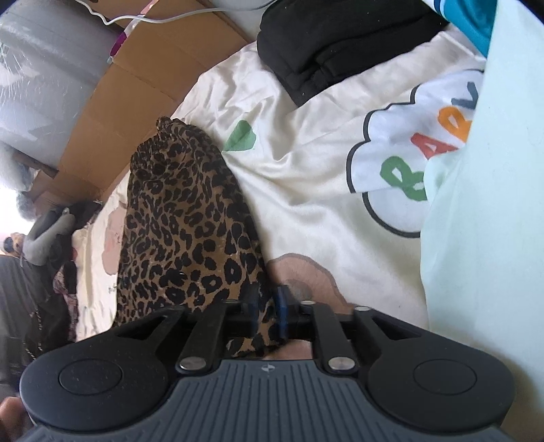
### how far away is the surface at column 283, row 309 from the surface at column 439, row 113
0.188 m

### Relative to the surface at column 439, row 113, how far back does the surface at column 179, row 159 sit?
0.204 m

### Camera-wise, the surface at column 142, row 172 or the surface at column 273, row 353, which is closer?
the surface at column 273, row 353

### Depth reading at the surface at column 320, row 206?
0.188 m

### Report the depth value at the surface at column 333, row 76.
0.223 m

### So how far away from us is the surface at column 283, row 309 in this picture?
0.100 m

